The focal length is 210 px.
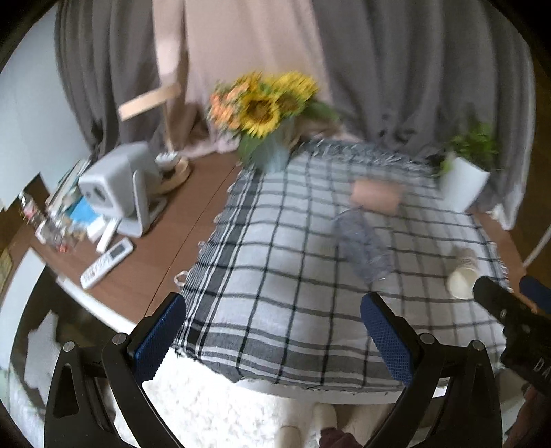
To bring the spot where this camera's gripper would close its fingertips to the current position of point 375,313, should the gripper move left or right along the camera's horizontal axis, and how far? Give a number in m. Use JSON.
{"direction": "right", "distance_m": 0.050}

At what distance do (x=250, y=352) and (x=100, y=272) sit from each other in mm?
363

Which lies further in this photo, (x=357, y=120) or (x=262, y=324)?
(x=357, y=120)

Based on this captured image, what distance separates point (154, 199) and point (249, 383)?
1.643 ft

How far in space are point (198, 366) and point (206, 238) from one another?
0.816 ft

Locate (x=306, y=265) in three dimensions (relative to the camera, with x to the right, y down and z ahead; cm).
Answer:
(5.7, 5.3, 35.5)

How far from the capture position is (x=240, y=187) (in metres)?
0.523

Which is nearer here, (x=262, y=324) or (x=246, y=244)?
(x=262, y=324)

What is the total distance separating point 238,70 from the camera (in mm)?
454

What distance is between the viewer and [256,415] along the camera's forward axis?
0.691m

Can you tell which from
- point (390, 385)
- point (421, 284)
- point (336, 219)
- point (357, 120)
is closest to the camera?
point (390, 385)

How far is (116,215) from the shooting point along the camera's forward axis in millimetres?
359

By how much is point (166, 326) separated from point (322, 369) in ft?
0.780

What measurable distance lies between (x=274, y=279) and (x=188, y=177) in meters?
0.440

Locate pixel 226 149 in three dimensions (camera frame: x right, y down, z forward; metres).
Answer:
(-0.165, -0.297, 0.689)

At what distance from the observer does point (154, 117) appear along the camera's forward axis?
0.648 metres

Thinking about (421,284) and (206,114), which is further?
(206,114)

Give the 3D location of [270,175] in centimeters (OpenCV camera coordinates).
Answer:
(-0.8, -15.7, 55.4)

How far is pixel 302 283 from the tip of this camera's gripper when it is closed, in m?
0.212

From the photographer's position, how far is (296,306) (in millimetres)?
306

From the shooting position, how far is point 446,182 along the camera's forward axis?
1.398ft

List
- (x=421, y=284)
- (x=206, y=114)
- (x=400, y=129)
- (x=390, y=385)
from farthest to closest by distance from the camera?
(x=206, y=114) > (x=400, y=129) > (x=421, y=284) > (x=390, y=385)

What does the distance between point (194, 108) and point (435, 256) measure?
0.825 metres

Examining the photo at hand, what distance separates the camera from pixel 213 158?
67.0 cm

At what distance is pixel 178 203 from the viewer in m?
0.507

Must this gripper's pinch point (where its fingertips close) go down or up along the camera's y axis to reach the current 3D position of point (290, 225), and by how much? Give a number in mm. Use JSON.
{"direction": "up", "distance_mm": 52}

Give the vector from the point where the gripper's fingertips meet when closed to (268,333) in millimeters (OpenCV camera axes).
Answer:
(-6, 106, 149)
